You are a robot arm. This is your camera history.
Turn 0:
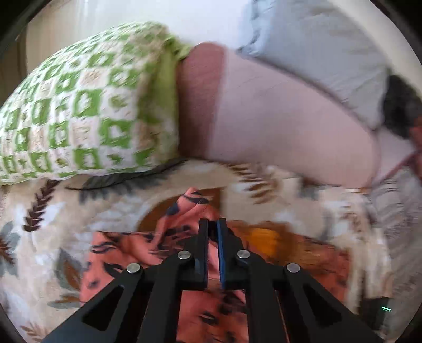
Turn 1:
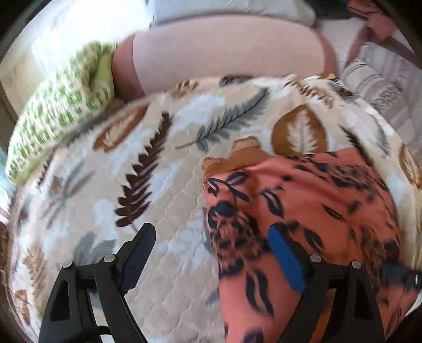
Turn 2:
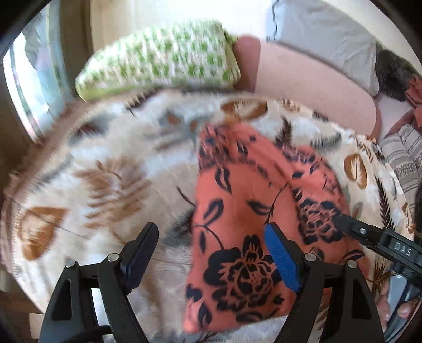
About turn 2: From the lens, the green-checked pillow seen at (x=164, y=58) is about 32.8 cm away.
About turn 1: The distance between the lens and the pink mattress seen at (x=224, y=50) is 34.2 cm.
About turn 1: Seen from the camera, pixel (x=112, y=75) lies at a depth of 34.2 cm.
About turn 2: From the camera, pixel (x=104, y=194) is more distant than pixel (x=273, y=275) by 8.1 cm.
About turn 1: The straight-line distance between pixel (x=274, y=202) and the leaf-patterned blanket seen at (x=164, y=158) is 17.1 cm.
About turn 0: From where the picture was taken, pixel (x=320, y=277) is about 19.9 cm away.
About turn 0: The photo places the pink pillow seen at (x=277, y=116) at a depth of 30.8 cm.
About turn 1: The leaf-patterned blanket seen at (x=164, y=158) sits 23.7 cm from the camera.
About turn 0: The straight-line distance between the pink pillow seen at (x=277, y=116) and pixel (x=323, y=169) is 21.8 cm.
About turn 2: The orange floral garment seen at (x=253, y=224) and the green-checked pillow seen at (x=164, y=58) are 44.5 cm apart.
